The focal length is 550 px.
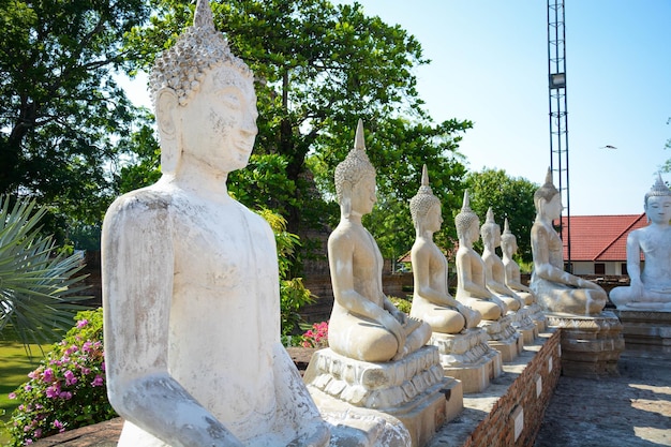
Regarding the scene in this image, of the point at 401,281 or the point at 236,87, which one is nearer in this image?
the point at 236,87

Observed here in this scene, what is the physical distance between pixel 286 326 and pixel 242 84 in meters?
7.23

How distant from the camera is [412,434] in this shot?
3.23 metres

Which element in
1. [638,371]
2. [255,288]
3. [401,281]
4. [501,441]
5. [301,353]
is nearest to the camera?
[255,288]

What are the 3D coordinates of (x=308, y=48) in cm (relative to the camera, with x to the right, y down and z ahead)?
(-54, -345, 1088)

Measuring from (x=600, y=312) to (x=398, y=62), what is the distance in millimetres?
6102

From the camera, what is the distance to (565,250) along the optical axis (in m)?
26.6

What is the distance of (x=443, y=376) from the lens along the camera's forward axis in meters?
4.00

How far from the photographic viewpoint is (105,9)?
14.4 m

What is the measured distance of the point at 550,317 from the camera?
9.36m

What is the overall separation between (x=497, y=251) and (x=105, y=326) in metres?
21.3

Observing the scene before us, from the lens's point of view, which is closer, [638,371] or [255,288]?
[255,288]

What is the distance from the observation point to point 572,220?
1125 inches

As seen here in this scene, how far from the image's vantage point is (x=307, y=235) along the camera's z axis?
555 inches

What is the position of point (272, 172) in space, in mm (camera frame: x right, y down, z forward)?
(-1091, -895, 9586)

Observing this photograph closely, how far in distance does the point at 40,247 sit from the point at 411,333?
8.96ft

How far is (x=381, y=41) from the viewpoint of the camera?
37.0 feet

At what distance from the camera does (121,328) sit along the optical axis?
150 centimetres

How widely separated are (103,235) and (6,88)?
578 inches

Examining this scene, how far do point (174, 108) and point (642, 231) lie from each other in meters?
11.4

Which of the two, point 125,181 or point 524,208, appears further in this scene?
point 524,208

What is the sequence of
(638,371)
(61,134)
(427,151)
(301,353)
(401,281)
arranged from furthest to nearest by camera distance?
(401,281) > (61,134) > (427,151) > (638,371) > (301,353)

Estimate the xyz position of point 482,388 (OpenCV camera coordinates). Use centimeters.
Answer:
(124, 139, 463)
